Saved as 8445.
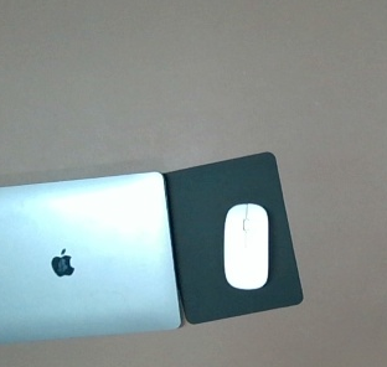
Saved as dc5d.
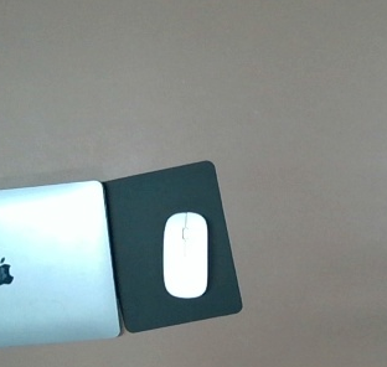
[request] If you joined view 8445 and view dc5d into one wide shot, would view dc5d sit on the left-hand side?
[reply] no
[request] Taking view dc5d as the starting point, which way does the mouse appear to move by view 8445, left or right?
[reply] right
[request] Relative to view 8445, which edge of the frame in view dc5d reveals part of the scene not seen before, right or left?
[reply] right
